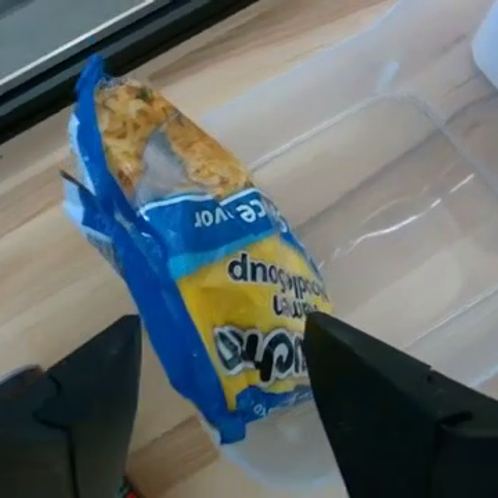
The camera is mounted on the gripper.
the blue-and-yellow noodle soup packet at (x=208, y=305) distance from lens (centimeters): 12
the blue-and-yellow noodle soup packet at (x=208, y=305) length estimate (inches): 5
